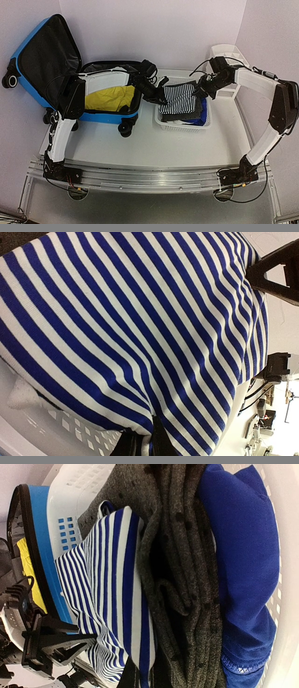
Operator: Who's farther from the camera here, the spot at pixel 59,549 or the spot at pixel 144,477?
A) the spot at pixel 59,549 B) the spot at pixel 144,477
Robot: A)
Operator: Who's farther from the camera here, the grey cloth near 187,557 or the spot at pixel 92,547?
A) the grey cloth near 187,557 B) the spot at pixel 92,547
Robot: B)
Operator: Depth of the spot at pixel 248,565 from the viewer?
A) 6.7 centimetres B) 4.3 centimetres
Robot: A)
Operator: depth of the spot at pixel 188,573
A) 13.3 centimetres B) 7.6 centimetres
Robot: B)
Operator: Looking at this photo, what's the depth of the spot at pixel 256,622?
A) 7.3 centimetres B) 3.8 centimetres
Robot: A)
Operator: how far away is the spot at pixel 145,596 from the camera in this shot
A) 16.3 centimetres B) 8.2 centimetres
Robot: B)
